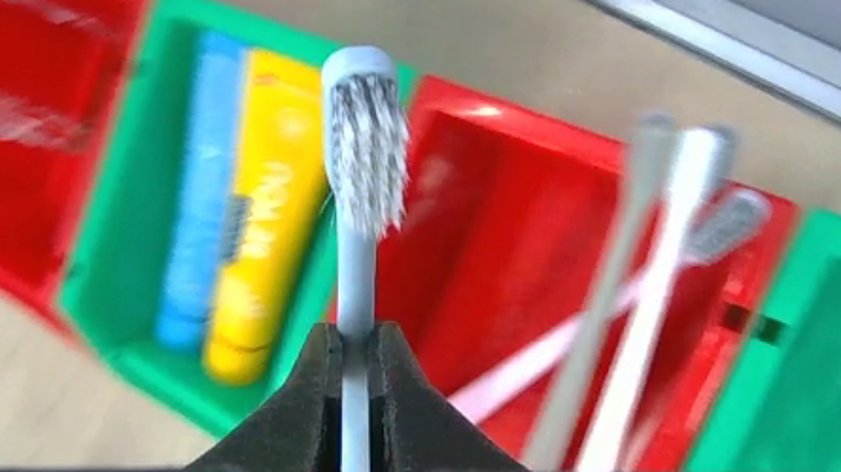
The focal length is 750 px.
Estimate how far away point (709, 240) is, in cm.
19.9
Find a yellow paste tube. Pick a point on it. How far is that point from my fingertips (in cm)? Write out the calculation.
Where the fingertips would meet: at (358, 339), depth ≈ 15.0 cm
Yellow paste tube: at (278, 193), depth ≈ 29.2 cm
Forward = object depth - fingertip depth = 29.2 - 15.0 = 14.2 cm
Right of the fingertips ≈ -3.2 cm
Down from the fingertips ≈ -4.2 cm
Total distance = sqrt(forward^2 + right^2 + down^2) = sqrt(14.2^2 + (-3.2)^2 + (-4.2)^2) = 15.1 cm
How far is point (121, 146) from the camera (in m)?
0.299
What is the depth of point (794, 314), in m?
0.195
